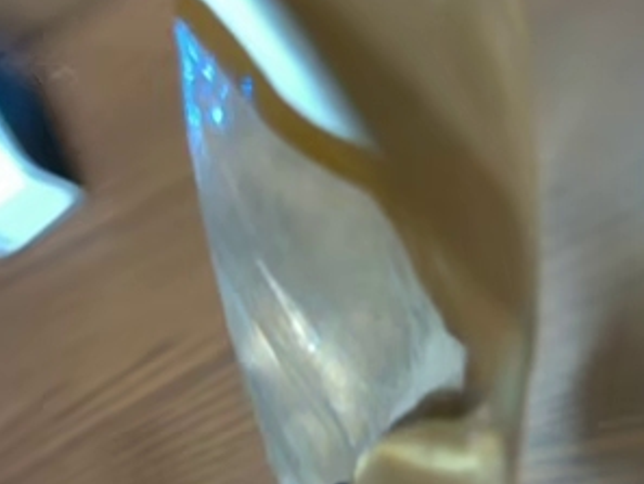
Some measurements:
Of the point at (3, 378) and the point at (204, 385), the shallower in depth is the point at (204, 385).
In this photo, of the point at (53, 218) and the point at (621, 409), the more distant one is the point at (53, 218).
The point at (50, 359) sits 50 centimeters from the camera.
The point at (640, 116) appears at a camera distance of 32 centimeters.
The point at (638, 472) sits 31 centimeters from the camera.
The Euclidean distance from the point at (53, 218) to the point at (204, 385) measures 17 centimeters.
